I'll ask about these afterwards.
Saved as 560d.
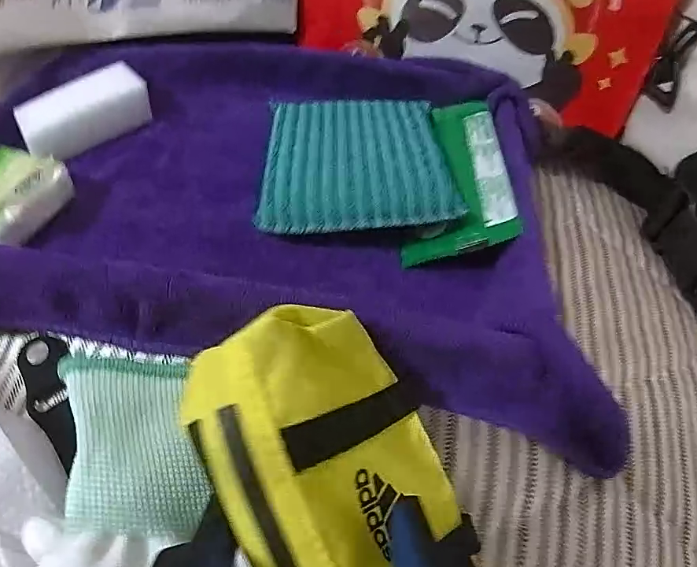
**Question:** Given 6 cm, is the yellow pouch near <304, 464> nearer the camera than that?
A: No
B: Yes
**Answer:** A

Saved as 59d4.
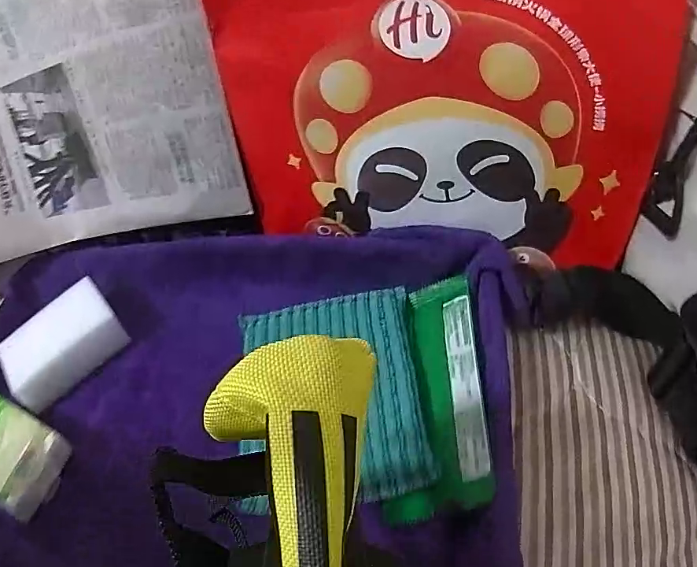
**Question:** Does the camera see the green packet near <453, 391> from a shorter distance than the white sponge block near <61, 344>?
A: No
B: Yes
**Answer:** B

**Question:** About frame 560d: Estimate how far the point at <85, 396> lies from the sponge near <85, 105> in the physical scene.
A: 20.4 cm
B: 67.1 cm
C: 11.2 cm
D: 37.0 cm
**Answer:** A

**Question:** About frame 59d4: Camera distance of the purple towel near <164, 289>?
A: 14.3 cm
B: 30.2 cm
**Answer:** B

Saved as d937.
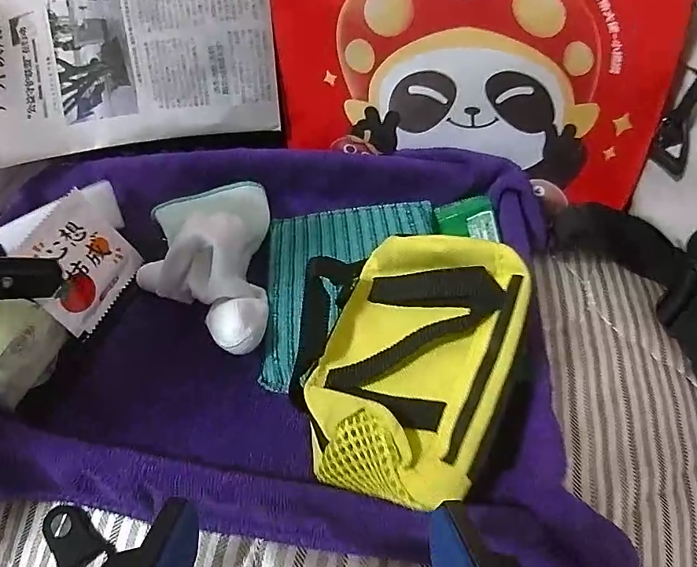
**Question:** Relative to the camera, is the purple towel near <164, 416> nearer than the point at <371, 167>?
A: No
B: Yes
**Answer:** B

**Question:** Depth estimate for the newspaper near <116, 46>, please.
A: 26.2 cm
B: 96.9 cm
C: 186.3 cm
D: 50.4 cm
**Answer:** A

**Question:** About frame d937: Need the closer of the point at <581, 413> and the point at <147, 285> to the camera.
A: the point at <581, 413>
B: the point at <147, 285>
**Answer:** A

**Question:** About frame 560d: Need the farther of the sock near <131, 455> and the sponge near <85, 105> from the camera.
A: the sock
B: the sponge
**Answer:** B

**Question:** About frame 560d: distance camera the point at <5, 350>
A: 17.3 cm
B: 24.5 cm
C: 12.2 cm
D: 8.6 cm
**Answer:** A

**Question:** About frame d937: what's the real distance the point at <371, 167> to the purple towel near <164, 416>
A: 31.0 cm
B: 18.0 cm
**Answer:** B

